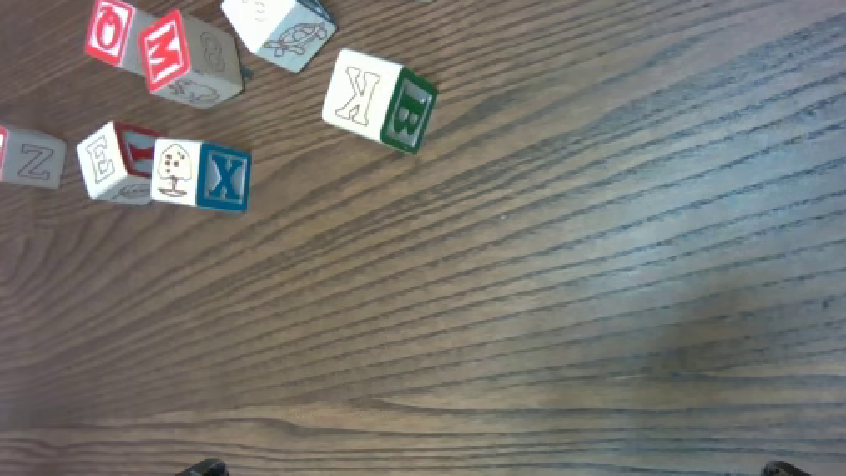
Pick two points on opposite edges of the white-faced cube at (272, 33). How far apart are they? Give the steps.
True size ~ 4.1 cm
Opposite edges: (237, 33), (334, 33)
Apparent size = 334 - 237 = 97 px
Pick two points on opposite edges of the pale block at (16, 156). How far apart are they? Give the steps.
True size ~ 3.1 cm
Opposite edges: (11, 183), (23, 129)
Apparent size = sqrt((23 - 11)**2 + (183 - 129)**2) = 55 px
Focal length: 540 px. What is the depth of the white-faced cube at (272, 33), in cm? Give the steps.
Depth = focal length * true size / apparent size = 540 * 4.1 / 97 = 22.8 cm
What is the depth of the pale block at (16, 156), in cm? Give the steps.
Depth = focal length * true size / apparent size = 540 * 3.1 / 55 = 30.4 cm
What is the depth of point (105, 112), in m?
0.312
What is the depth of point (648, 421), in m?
0.202
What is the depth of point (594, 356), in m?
0.209
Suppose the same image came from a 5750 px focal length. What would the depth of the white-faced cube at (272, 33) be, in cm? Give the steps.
Depth = focal length * true size / apparent size = 5750 * 4.1 / 97 = 243.0 cm
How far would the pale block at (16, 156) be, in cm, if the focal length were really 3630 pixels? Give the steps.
Depth = focal length * true size / apparent size = 3630 * 3.1 / 55 = 204.6 cm
